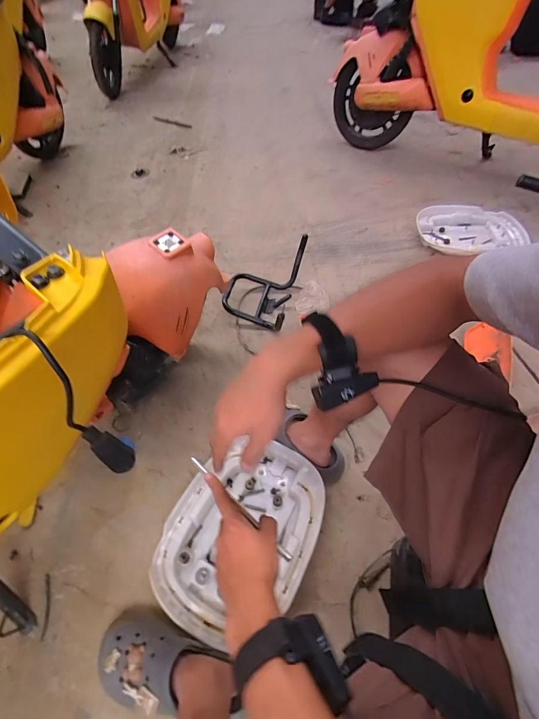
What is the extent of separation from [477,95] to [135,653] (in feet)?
6.446

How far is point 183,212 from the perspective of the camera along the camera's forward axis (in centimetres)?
141.7

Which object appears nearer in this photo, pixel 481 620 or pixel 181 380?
pixel 481 620

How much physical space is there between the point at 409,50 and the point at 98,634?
2105 mm

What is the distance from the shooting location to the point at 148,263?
1.878 ft

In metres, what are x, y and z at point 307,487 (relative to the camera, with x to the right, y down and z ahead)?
(0.077, 0.266, 0.700)

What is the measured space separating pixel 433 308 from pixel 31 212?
5.467ft

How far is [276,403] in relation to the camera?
0.340 m

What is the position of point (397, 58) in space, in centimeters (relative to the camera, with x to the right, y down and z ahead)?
(52.8, -125.2, 141.6)

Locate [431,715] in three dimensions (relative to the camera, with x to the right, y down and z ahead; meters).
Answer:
(0.144, 0.318, 0.304)

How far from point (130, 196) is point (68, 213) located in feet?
0.861

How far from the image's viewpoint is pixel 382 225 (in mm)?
1315

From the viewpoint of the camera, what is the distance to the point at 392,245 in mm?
1235

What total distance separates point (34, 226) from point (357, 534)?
5.072 ft

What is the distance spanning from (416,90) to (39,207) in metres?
1.691

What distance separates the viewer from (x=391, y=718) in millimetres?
300

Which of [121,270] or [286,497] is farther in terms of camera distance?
[286,497]

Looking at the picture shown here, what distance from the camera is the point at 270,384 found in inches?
13.01

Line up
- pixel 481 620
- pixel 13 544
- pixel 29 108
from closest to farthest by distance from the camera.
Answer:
pixel 481 620
pixel 13 544
pixel 29 108

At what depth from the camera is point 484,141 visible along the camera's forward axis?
1.507 meters

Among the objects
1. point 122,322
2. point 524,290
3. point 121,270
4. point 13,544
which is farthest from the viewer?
point 13,544

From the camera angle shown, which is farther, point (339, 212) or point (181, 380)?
point (339, 212)

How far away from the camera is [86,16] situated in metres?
1.815
